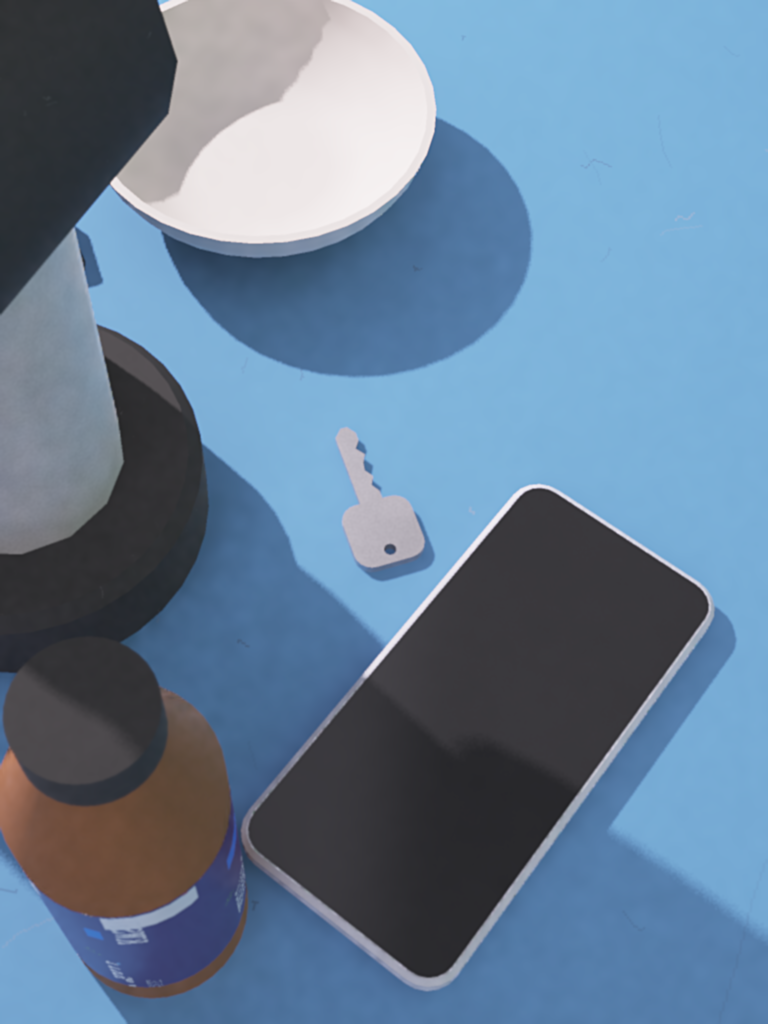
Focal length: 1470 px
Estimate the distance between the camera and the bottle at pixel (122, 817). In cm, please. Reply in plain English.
Approximately 29.2 cm.
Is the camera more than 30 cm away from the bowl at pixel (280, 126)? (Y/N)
Y
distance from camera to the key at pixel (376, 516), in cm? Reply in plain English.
Looks like 46.8 cm.
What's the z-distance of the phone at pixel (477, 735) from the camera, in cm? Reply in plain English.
42.8 cm, roughly.
